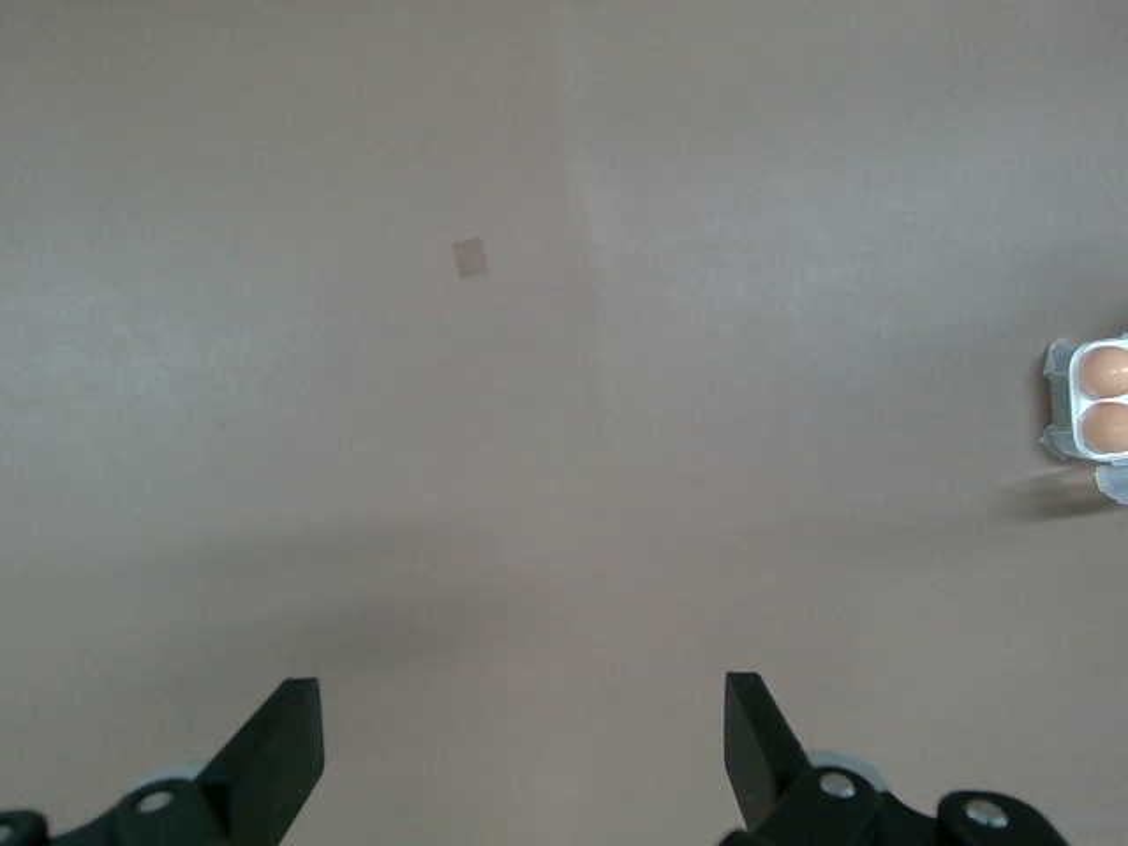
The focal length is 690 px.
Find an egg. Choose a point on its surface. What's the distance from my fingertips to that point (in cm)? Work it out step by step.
Where the fingertips would meet: pixel (526, 688), depth ~ 16.4 cm
Egg: pixel (1102, 371), depth ~ 54.6 cm
Forward = object depth - fingertip depth = 54.6 - 16.4 = 38.2 cm
Right of the fingertips ~ 44.0 cm
Down from the fingertips ~ -11.0 cm
Distance = sqrt(forward**2 + right**2 + down**2) = sqrt(38.2**2 + 44.0**2 + (-11.0)**2) = 59.3 cm
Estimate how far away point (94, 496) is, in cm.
57.0
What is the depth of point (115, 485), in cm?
57.0
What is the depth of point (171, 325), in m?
0.56
